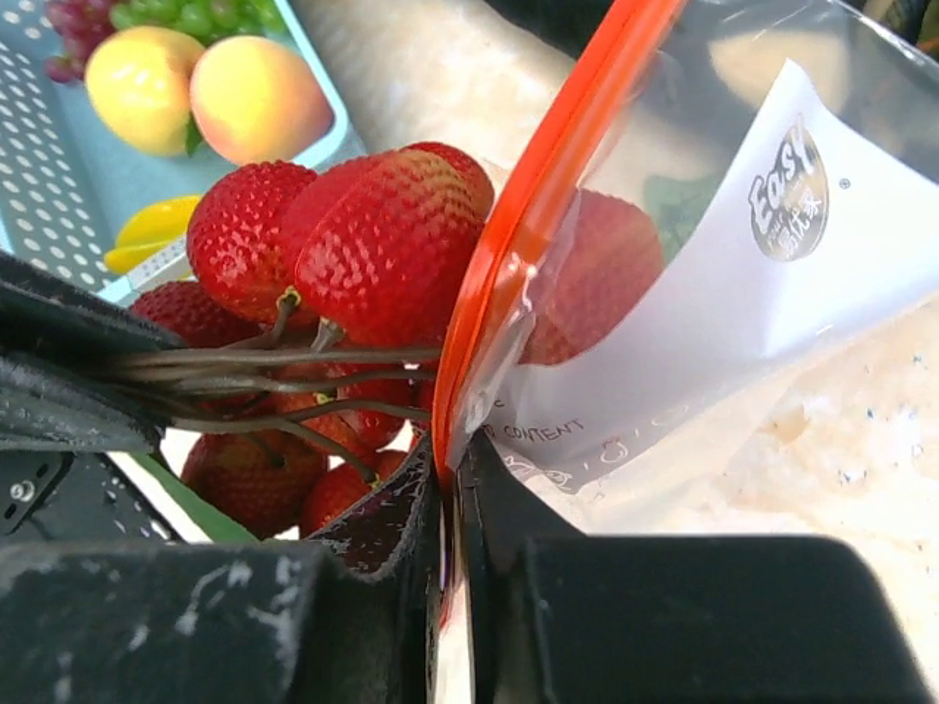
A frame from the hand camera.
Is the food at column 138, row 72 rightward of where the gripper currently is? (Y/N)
N.
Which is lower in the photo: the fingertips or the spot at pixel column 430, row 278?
The fingertips.
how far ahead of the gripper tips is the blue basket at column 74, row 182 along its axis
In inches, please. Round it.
Approx. 11in.
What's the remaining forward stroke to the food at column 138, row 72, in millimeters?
Approx. 270mm.
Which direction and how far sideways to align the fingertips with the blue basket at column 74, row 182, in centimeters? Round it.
27cm to the left.
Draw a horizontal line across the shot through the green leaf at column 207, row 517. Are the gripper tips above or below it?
Above.
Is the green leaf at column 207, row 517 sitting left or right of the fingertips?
Left.
